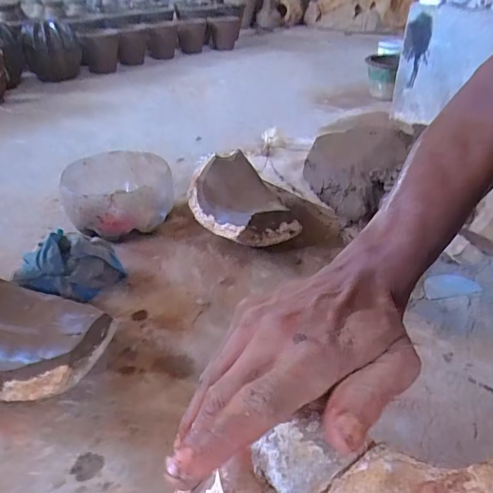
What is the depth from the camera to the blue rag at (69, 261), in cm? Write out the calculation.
Edges: (24, 253), (124, 279)
True size across the view ≈ 18.3 cm
Apparent size = sqrt((124 - 24)^2 + (279 - 253)^2) = 103 px
Focal length ≈ 420 px
Distance from the camera = focal length * true size / apparent size = 420 * 18.3 / 103 = 74.6 cm
